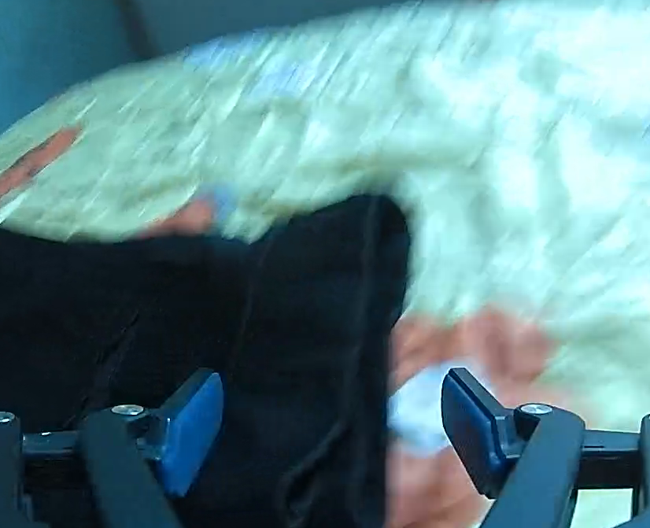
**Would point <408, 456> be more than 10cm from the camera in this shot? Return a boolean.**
true

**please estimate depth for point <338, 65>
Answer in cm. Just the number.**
50.6

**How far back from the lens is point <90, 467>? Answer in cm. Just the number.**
7.6

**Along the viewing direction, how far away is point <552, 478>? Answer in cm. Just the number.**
7.3

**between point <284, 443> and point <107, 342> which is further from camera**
point <107, 342>

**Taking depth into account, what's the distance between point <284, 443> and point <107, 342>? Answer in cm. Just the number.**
11.1

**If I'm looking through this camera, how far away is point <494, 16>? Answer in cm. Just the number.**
52.5

